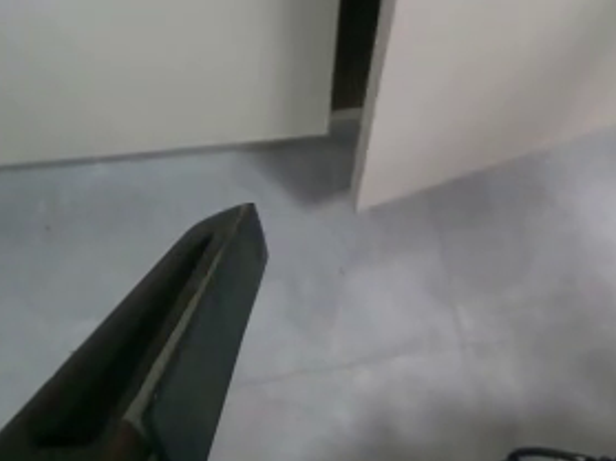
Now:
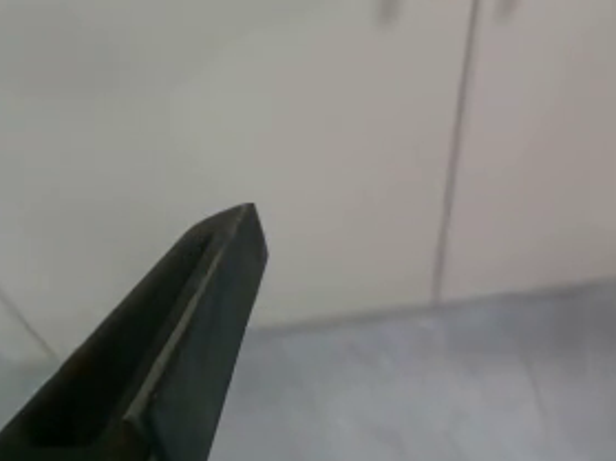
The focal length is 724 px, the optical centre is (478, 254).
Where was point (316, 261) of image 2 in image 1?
[183, 80]
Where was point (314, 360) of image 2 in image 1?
[195, 191]
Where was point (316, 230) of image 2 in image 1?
[179, 43]
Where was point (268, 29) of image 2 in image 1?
out of view
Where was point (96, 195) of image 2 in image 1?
out of view
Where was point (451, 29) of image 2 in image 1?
out of view
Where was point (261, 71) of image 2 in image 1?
out of view
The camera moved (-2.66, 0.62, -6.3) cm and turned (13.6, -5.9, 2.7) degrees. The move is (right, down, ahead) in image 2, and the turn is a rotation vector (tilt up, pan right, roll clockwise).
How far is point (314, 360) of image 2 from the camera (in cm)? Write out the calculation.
Match in image 1: (195, 191)
Lens distortion: small
Corrected for the turn = (195, 191) rotated by (-13.6, 5.9, -2.7) degrees = (277, 375)
Parallax in x = 277 - 314 = -37 px
Pixels from centre = 277 - 478 = -201 px
Depth = (focal length * move right - pixels from centre * move ahead) / parallax = (724 * (-2.66) - (-201) * (-6.3)) / (-37) = (-1925.84 - 1266.3) / (-37) = -3192.14 / (-37) = 86.3 cm
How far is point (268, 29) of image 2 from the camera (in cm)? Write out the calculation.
Match in image 1: out of view, so can't triangulate
Depth by eye ≈ 45.8 cm
